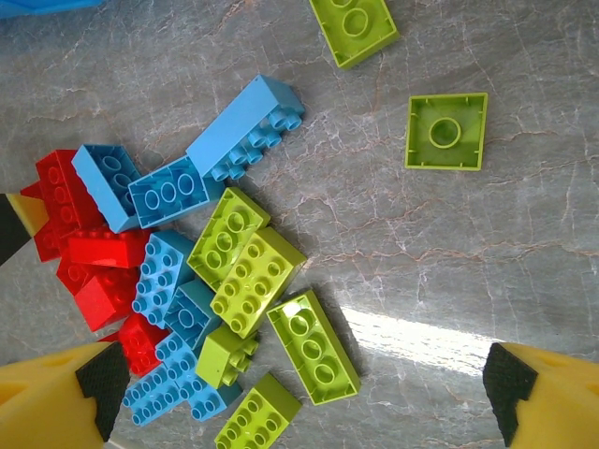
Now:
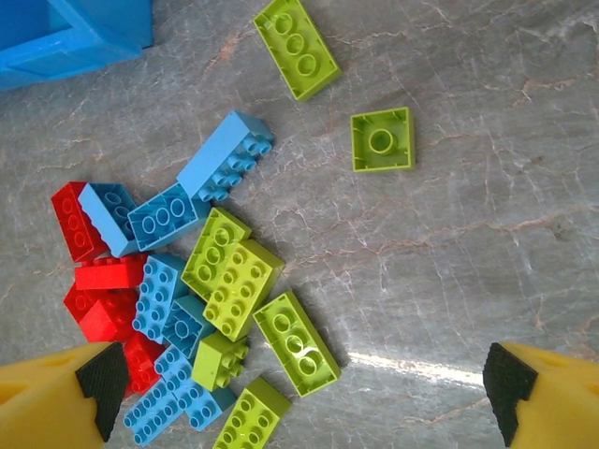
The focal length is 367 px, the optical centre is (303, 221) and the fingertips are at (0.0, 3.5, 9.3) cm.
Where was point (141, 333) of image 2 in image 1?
[142, 315]
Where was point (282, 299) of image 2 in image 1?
[301, 300]
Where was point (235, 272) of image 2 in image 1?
[249, 265]
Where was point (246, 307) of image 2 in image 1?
[260, 305]
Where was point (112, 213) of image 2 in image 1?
[110, 182]
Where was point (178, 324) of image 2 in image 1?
[182, 312]
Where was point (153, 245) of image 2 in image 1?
[157, 223]
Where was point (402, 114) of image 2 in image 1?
[476, 101]
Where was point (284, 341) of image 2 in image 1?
[300, 345]
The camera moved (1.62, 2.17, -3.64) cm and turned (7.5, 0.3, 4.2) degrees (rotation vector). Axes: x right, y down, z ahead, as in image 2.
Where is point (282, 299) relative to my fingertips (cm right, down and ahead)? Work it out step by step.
In image 1: (301, 300)
Lens distortion: small
Corrected for the turn = (301, 300) rotated by (-7.5, -0.3, -4.2) degrees = (307, 352)
Shift in y = 352 - 299 = 53 px
Pixels from centre = 352 - 221 = 131 px
Depth = (focal length * move down - pixels from centre * move ahead) / shift = (367 * 2.17 - 131 * (-3.64)) / 53 = (796.39 - (-476.84)) / 53 = 1273.23 / 53 = 24.0 cm
Right of the camera = (x - centre x) * depth / focal length = (282 - 303) * 24.0 / 367 = -1.4 cm
Down from the camera = (y - centre y) * depth / focal length = (299 - 221) * 24.0 / 367 = 5.1 cm
Offset = (right, down, depth) - fingertips = (-1.4, 5.1, 24.0) - (0.0, 3.5, 9.3) = (-1.4, 1.6, 14.7) cm
Between the fingers? no
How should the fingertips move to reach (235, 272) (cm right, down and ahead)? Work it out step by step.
In image 1: (249, 265)
Lens distortion: small
Corrected for the turn = (249, 265) rotated by (-7.5, -0.3, -4.2) degrees = (251, 319)
Shift in y = 319 - 272 = 47 px
Pixels from centre = 319 - 221 = 98 px
Depth = (focal length * move down - pixels from centre * move ahead) / shift = (367 * 2.17 - 98 * (-3.64)) / 47 = (796.39 - (-356.72)) / 47 = 1153.11 / 47 = 24.5 cm
Right of the camera = (x - centre x) * depth / focal length = (235 - 303) * 24.5 / 367 = -4.5 cm
Down from the camera = (y - centre y) * depth / focal length = (272 - 221) * 24.5 / 367 = 3.4 cm
Offset = (right, down, depth) - fingertips = (-4.5, 3.4, 24.5) - (0.0, 3.5, 9.3) = (-4.5, -0.1, 15.2) cm
Between the fingers? no
